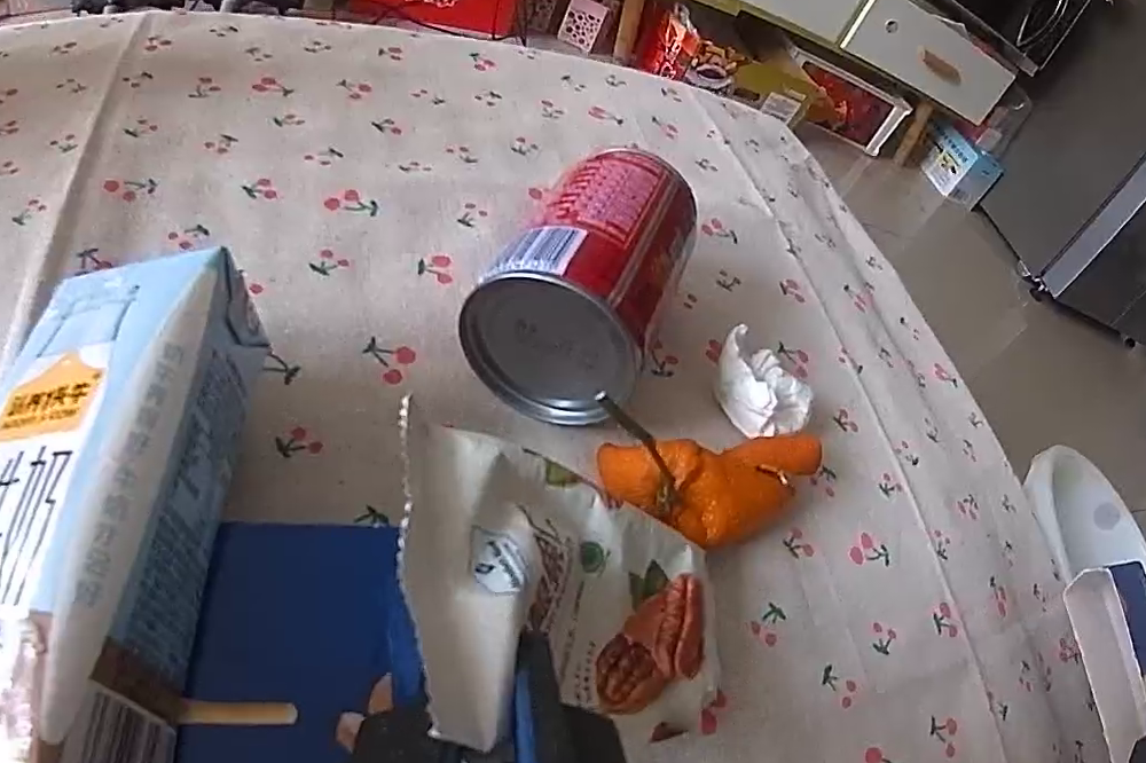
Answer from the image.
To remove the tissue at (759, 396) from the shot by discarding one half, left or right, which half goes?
right
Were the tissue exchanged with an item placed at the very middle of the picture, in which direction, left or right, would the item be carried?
right
